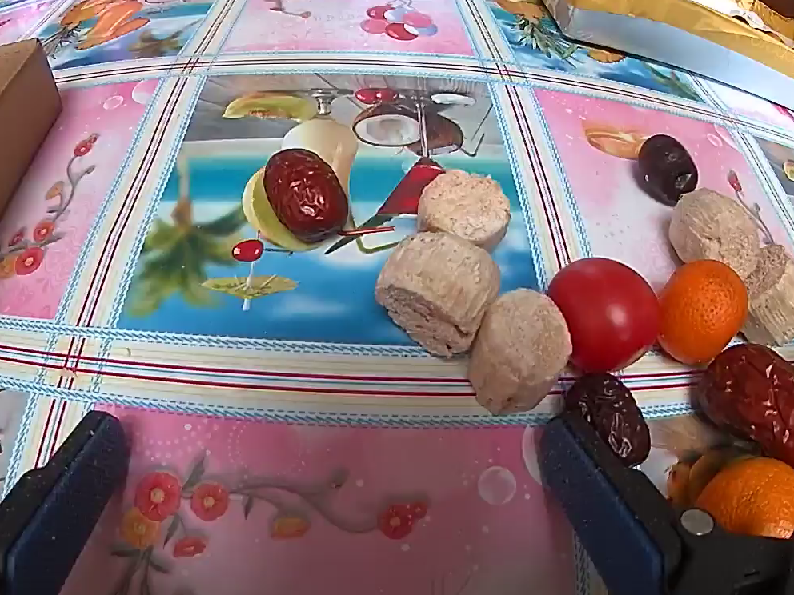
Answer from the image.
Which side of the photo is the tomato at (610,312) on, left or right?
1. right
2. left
1
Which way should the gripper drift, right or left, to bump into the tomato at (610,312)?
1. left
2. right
2
